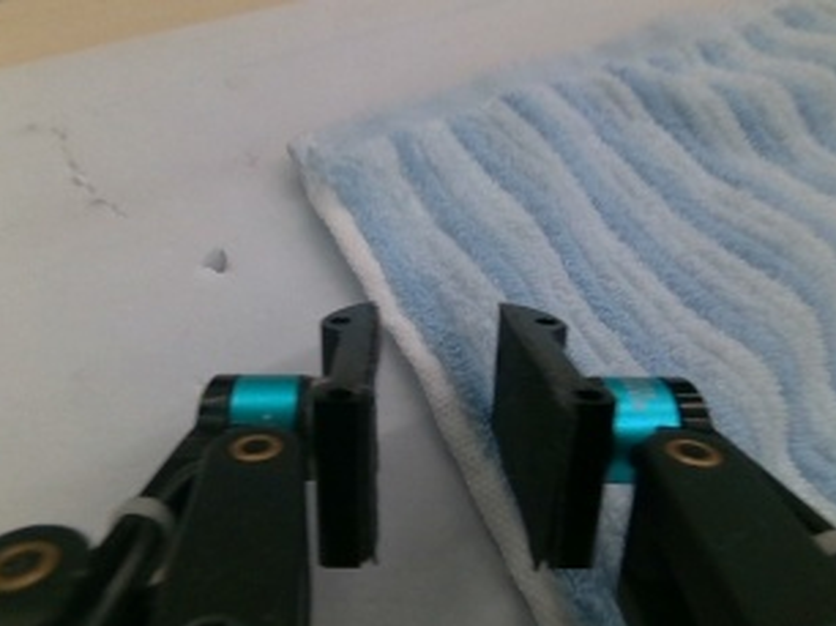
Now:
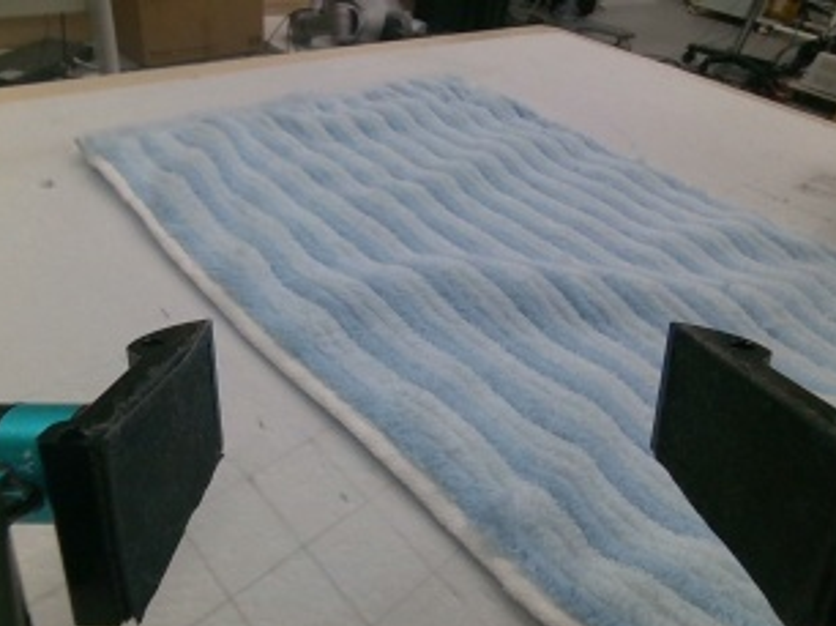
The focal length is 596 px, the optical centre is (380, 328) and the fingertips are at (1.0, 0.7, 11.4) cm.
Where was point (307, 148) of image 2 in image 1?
[710, 176]
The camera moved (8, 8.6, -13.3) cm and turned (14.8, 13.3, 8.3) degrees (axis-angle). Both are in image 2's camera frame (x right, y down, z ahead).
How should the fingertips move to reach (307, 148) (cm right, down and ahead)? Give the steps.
In image 1: (710, 176)
Lens distortion: small
Without the rotation = (710, 176) rotated by (-14.8, -13.3, -8.3) degrees = (528, 309)
Parallax in x = 528 − 307 = 221 px
Pixels from centre = 528 − 380 = 148 px
Depth = (focal length × move right − pixels from centre × move ahead) ÷ parallax = (596 × 8 − 148 × (-13.3)) ÷ 221 = (4768 − (-1968.4)) ÷ 221 = 6736.4 ÷ 221 = 30.5 cm
Right of the camera = (x − centre x) × depth ÷ focal length = (307 − 380) × 30.5 ÷ 596 = -3.7 cm
Down from the camera = (y − centre y) × depth ÷ focal length = (148 − 328) × 30.5 ÷ 596 = -9.2 cm
From the fingertips = (right, down, depth) − fingertips = (-3.7, -9.2, 30.5) − (1.0, 0.7, 11.4) = (-4.7, -9.9, 19.1) cm
Between the fingers? no
